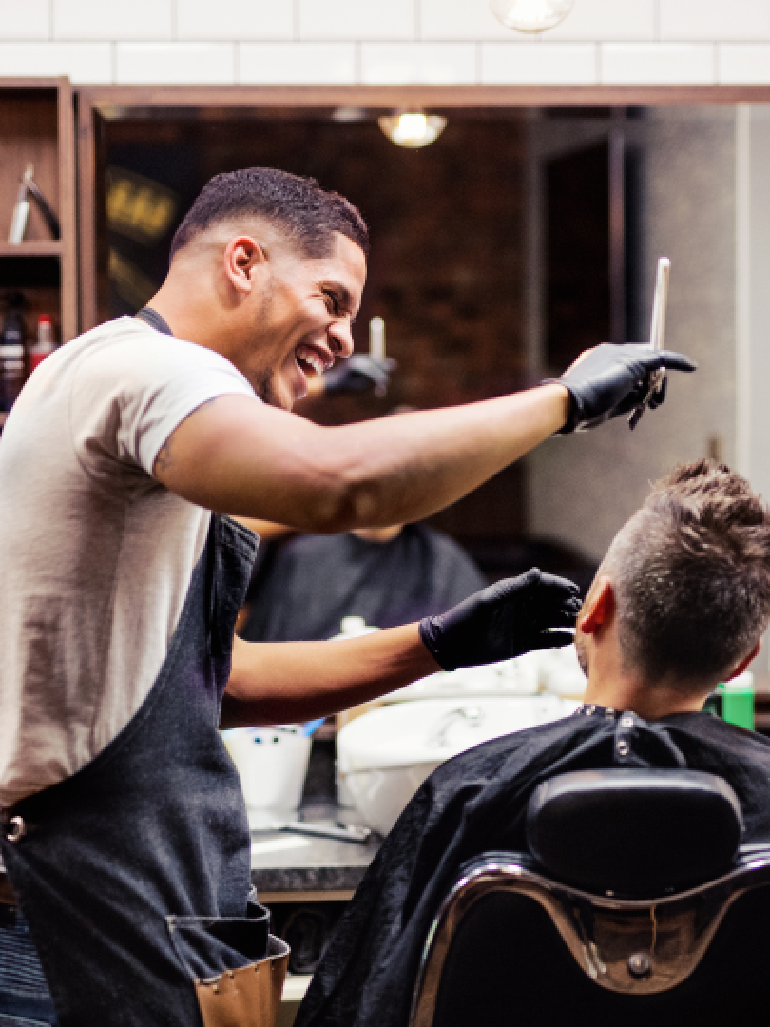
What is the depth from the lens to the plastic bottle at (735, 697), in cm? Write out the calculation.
Opposite edges: (746, 670), (747, 729)
Physical size across the view ≈ 12.9 cm
Size in the image = √((747 − 746)² + (729 − 670)²) = 59 px
Focal length ≈ 1170 px
Distance = focal length × physical size ÷ size in the image = 1170 × 12.9 ÷ 59 = 255.8 cm
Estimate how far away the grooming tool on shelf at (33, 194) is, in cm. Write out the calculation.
Opposite edges: (30, 163), (11, 244)
Physical size across the view ≈ 18.2 cm
Size in the image = √((30 − 11)² + (244 − 163)²) = 83 px
Distance = focal length × physical size ÷ size in the image = 1170 × 18.2 ÷ 83 = 256.6 cm
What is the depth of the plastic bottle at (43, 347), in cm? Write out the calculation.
Opposite edges: (45, 313), (30, 374)
Physical size across the view ≈ 13.7 cm
Size in the image = √((45 − 30)² + (374 − 313)²) = 63 px
Distance = focal length × physical size ÷ size in the image = 1170 × 13.7 ÷ 63 = 254.4 cm
